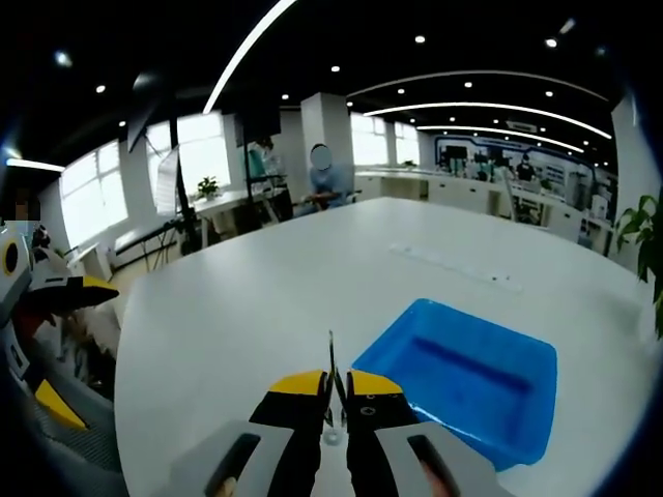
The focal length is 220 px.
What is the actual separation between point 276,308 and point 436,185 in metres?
2.603

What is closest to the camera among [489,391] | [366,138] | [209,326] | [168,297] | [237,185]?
[489,391]

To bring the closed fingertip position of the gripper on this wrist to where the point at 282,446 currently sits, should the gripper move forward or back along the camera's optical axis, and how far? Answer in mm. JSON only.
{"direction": "back", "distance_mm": 81}

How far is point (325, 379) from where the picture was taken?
3.81 inches

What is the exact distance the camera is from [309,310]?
30.4 centimetres

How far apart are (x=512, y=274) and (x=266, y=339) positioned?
0.441 metres

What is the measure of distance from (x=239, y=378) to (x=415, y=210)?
78.1 centimetres

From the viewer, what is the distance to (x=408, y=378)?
18.5cm

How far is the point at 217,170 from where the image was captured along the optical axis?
3.559 meters

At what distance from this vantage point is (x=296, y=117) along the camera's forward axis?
4.023 meters

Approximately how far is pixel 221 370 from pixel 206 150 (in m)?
4.494

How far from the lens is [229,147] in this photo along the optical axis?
354.7 centimetres

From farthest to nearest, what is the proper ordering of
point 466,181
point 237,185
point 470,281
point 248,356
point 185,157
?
point 237,185 > point 185,157 > point 466,181 > point 470,281 > point 248,356

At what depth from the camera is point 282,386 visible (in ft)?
0.275

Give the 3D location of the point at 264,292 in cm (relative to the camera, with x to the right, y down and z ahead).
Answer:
(-11.6, 4.7, 35.3)

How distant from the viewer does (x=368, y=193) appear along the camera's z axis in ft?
10.203

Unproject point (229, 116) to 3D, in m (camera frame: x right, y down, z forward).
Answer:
(-2.090, -2.960, 3.275)

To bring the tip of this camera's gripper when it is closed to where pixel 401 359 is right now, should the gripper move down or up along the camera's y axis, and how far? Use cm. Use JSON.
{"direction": "down", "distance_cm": 3.8}

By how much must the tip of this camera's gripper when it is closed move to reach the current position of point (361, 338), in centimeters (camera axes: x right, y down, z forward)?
(2.8, 2.5, 12.1)

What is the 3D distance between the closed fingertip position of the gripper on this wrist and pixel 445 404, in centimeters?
11.9

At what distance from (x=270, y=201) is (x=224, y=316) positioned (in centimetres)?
210.0

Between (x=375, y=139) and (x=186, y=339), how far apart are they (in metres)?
5.949

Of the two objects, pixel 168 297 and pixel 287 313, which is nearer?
pixel 287 313

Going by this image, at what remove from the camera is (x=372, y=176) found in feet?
9.684

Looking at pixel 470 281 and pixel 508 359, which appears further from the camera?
pixel 470 281

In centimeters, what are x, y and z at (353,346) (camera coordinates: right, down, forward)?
(2.2, 9.3, 23.5)
